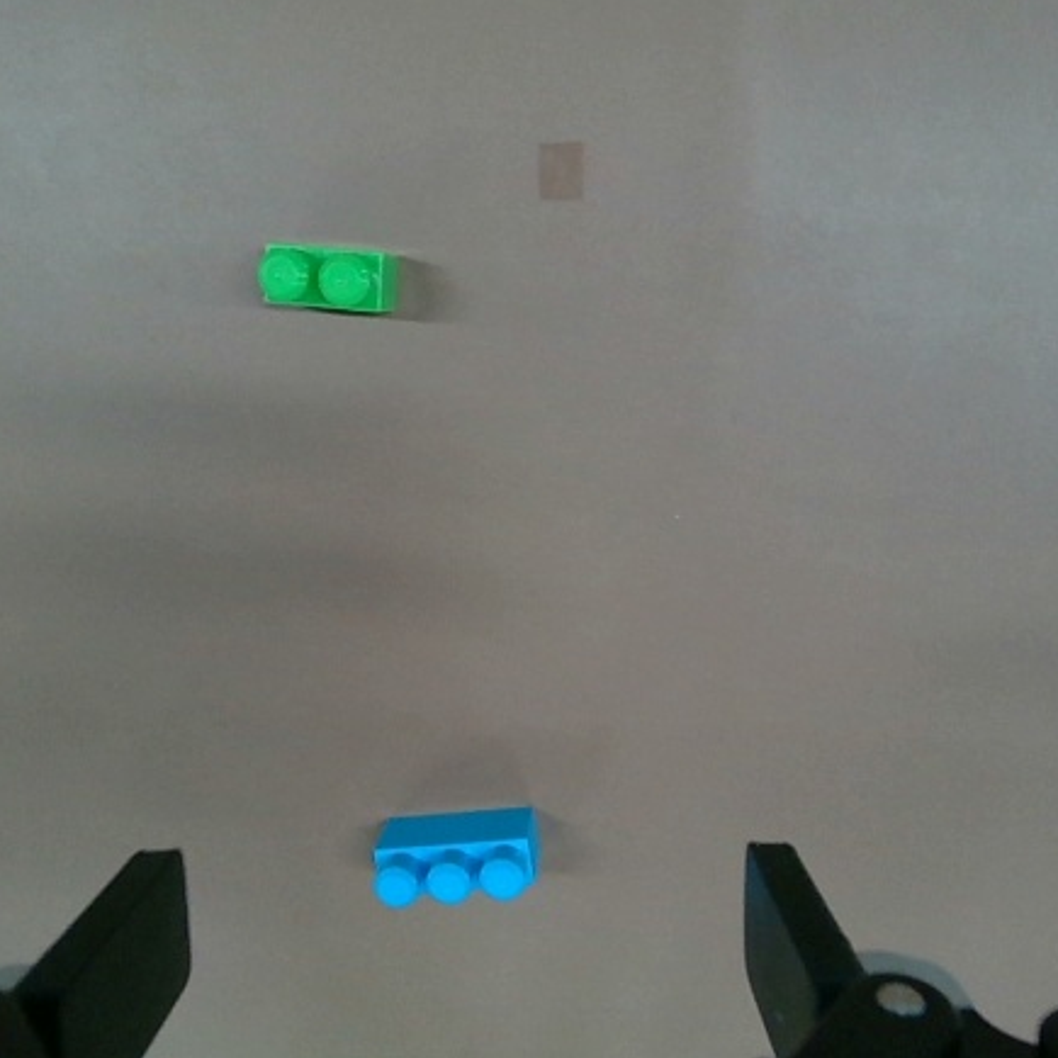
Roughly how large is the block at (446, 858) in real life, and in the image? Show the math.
Physical span: about 9.7 cm
Edges: (376, 864), (538, 852)
Apparent span = sqrt((538 - 376)^2 + (864 - 852)^2) = 162 px
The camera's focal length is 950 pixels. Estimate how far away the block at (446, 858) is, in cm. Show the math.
Depth = focal length * physical span / apparent span = 950 * 9.7 / 162 = 56.9 cm
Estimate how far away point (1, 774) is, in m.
0.615
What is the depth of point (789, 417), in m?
0.525
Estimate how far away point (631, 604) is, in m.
0.556
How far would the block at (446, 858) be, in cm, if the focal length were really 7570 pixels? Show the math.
Depth = focal length * physical span / apparent span = 7570 * 9.7 / 162 = 453.3 cm
